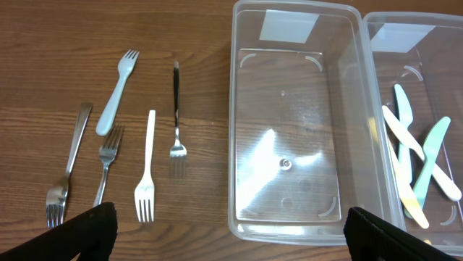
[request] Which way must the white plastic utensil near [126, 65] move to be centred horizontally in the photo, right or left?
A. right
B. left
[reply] A
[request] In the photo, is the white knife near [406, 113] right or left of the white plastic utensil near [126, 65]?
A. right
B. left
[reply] A
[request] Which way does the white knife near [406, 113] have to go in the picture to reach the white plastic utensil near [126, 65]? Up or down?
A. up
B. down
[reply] A
